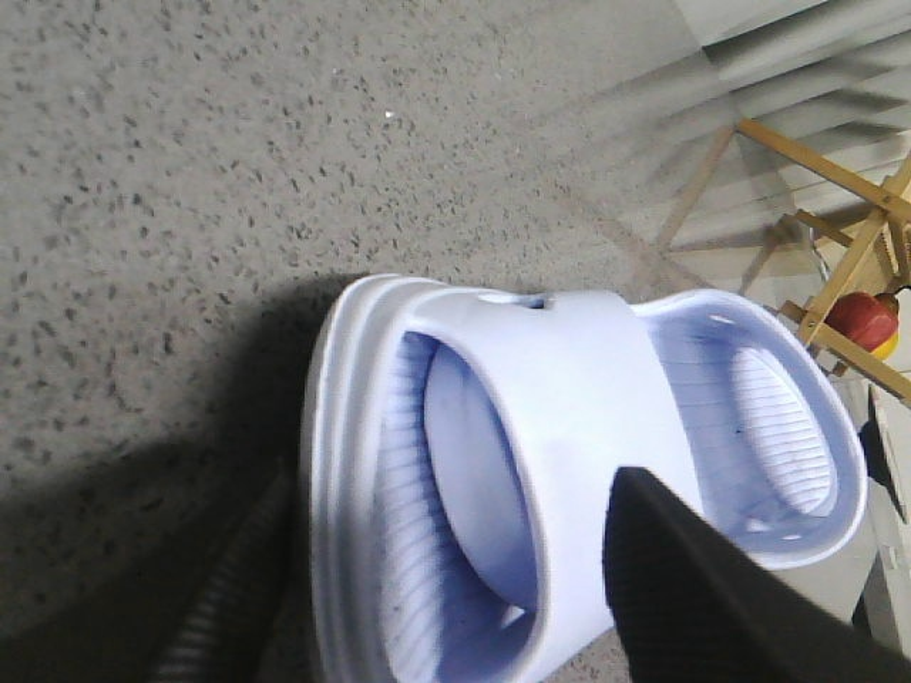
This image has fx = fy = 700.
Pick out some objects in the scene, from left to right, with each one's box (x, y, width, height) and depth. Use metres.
- wooden rack: [658, 120, 253, 286]; 0.859 m
- red apple: [826, 292, 72, 59]; 0.811 m

